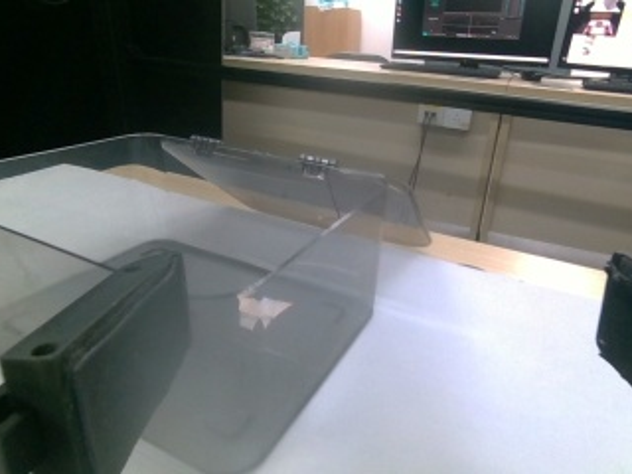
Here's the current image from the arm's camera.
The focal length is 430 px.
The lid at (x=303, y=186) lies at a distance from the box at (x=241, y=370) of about 0.2 metres.
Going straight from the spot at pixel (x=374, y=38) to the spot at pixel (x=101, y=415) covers 4.0 metres.
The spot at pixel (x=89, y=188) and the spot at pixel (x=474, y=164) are 1.3 metres apart.
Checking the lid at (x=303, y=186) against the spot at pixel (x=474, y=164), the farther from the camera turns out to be the spot at pixel (x=474, y=164).
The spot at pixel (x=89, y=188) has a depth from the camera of 0.3 metres.
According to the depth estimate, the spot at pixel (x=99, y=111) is 1.5 metres from the camera.
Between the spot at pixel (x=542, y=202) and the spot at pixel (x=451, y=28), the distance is 0.8 metres.
